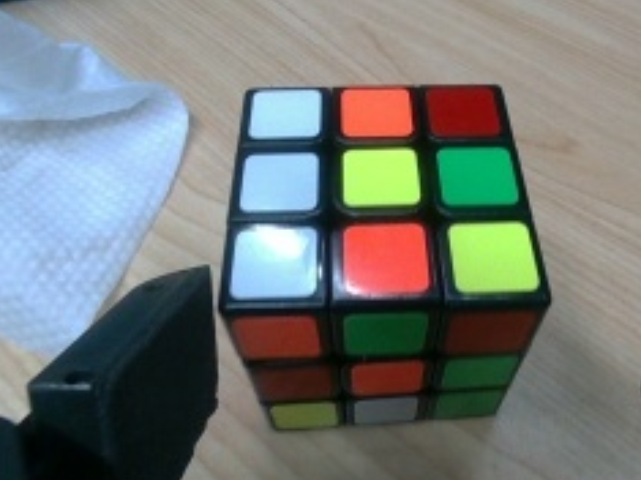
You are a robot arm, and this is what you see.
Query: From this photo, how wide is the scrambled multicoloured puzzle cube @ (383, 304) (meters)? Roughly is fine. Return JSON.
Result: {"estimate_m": 0.05}
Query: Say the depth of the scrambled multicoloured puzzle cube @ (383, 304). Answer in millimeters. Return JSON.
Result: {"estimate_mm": 100}
